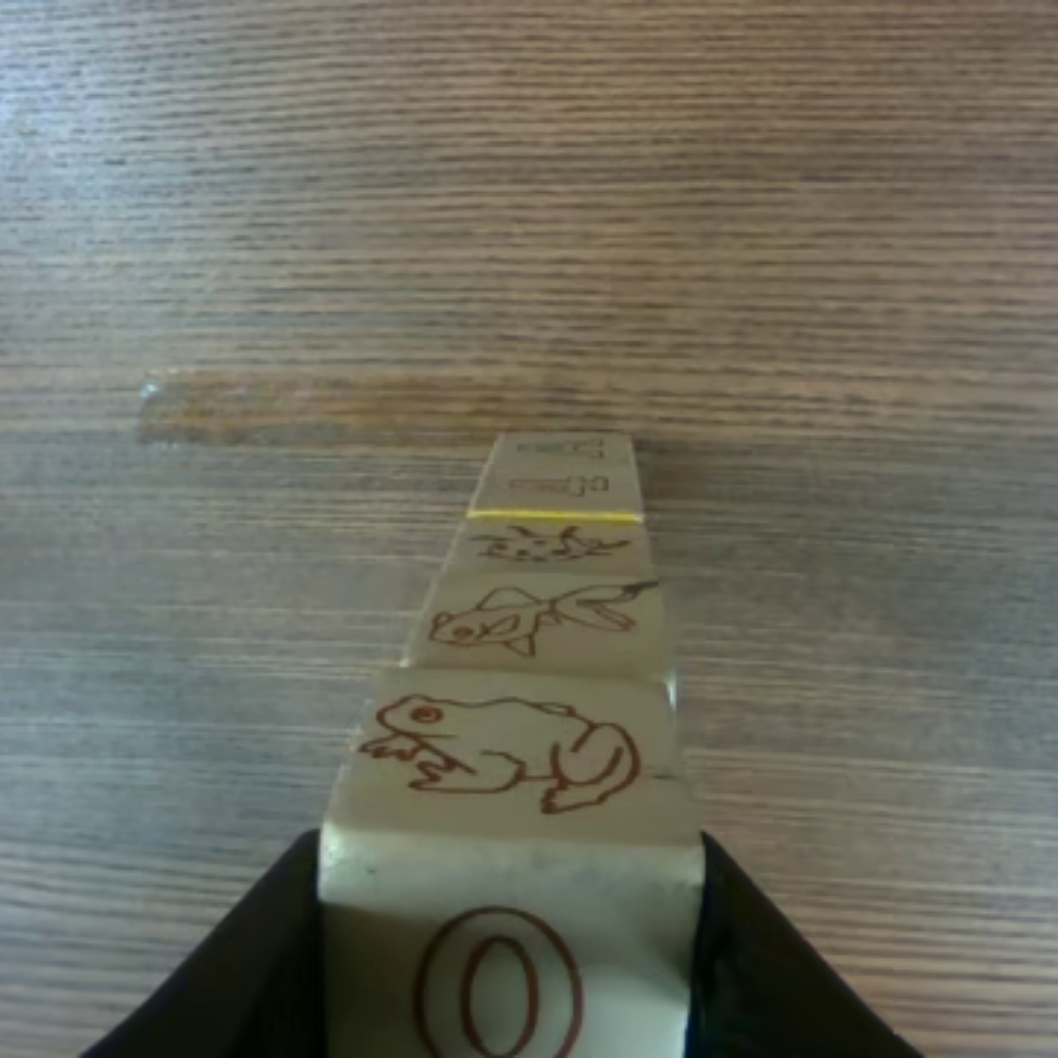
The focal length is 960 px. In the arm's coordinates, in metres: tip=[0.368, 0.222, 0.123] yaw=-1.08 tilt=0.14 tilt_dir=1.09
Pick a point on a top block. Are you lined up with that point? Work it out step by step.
Top block: at (559, 474)
Spot straight below the gripper: (506, 876)
Offset right in the picture ≈ 0.002 m
Offset up in the picture ≈ 0.016 m
Picture right, in the arm's axes = (cos(yaw), sin(yaw)) = (cos(-1.08), sin(-1.08)) = (0.471, -0.882)
Picture up, in the arm's axes = (-sin(yaw), cos(yaw)) = (0.882, 0.471)
Move = offset right × picture right + offset up × picture up = 0.002 × (0.471, -0.882) + 0.016 × (0.882, 0.471) = (0.015, 0.006) m
New position = tip + move = (0.368, 0.222) + (0.015, 0.006) = (0.383, 0.228) m
Length of the move = √(0.015² + 0.006²) = 0.016 m
Lined up (within 0.02 m)? 0.016 < 0.02, so yes
